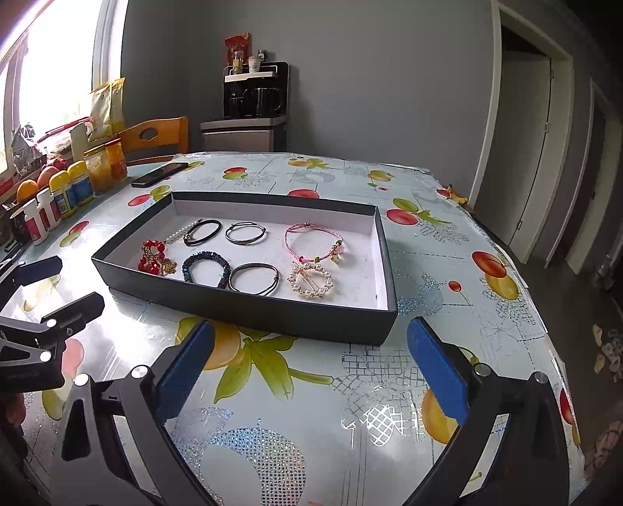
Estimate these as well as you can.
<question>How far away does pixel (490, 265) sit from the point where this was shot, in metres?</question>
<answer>It's 0.263 m away.</answer>
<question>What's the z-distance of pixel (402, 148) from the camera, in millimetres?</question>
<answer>About 1289 mm.</answer>
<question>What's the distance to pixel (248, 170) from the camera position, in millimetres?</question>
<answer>516 mm, roughly.</answer>
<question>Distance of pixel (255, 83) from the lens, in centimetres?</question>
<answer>Somewhere near 107.4 cm.</answer>
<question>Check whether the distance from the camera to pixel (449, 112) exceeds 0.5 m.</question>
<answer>Yep.</answer>
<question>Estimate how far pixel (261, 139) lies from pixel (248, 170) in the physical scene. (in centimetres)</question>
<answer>Just about 65.3 cm.</answer>
